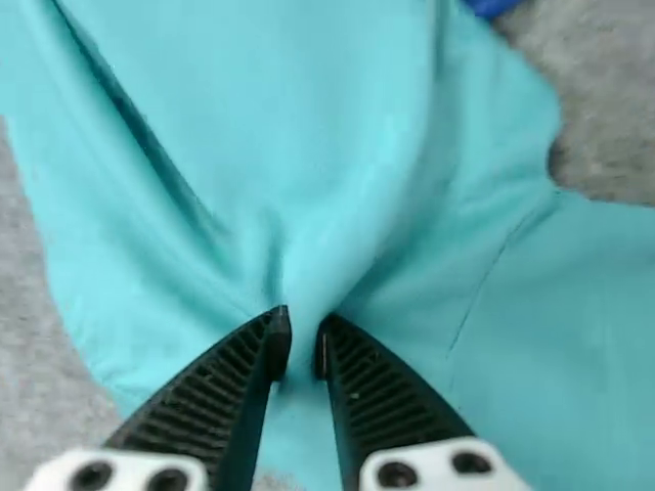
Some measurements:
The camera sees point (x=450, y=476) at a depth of 7.1 centimeters.
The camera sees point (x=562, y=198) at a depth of 13.9 centimeters.
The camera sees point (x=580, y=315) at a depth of 14.2 centimeters.
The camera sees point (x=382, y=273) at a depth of 14.5 centimeters.
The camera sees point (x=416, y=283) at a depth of 14.4 centimeters.
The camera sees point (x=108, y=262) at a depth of 16.9 centimeters.
